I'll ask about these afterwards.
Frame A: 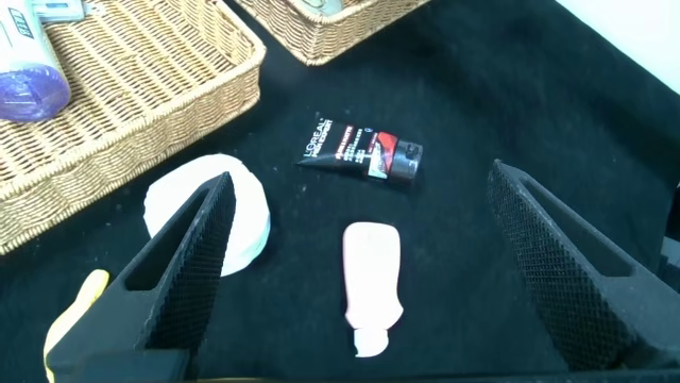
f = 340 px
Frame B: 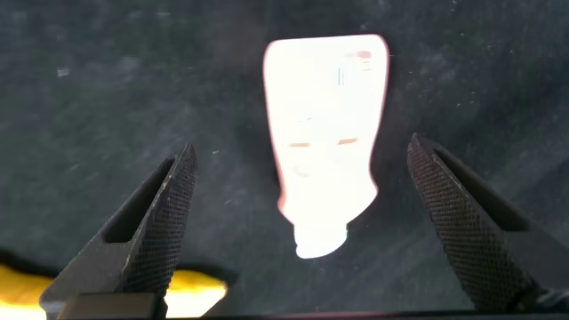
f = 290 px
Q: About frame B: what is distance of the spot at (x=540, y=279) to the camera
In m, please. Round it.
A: The camera is 0.06m from the spot at (x=540, y=279).
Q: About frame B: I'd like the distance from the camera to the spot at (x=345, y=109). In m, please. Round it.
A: About 0.12m from the camera.
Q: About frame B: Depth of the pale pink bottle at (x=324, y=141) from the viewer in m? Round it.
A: It's 0.13m away.
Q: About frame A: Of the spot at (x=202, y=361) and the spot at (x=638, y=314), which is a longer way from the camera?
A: It would be the spot at (x=202, y=361).
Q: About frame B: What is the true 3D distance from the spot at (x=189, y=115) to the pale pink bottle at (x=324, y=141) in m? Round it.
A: Best guess: 0.07m.
